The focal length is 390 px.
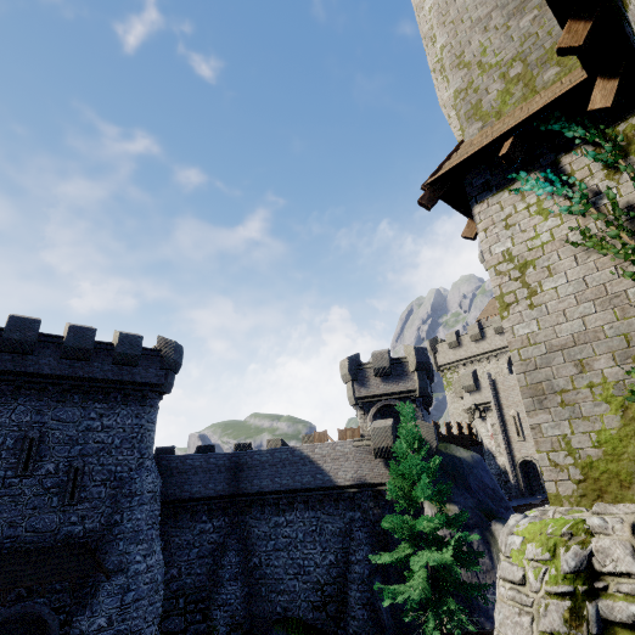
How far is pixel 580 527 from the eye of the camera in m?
4.62

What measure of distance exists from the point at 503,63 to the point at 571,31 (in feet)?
10.6

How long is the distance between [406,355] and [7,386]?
79.2ft

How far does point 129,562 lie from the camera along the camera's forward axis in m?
20.7

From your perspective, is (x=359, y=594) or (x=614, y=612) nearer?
(x=614, y=612)

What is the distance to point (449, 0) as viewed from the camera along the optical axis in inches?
338

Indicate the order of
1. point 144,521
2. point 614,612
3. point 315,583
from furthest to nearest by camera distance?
point 315,583, point 144,521, point 614,612

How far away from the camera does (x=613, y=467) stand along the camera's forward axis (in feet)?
15.7

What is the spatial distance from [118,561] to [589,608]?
22.5 meters

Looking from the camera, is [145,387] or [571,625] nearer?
[571,625]

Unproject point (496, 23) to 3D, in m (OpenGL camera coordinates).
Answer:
(3.69, 6.02, -7.42)

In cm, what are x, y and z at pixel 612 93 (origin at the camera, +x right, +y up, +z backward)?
(409, 311, -498)

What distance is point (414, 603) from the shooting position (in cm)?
1504

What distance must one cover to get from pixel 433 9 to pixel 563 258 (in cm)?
750

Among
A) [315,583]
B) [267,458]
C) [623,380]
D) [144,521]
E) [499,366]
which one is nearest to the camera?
[623,380]

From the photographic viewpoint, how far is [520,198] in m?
6.36

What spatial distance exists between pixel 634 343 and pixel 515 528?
285cm

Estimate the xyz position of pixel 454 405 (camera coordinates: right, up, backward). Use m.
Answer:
(16.17, -10.19, -45.44)

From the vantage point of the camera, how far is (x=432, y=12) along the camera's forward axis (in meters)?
8.98

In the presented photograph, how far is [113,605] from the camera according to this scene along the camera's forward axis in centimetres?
1969

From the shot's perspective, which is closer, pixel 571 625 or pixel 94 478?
pixel 571 625

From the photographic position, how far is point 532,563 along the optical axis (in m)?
4.65

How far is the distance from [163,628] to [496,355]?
36.6 m
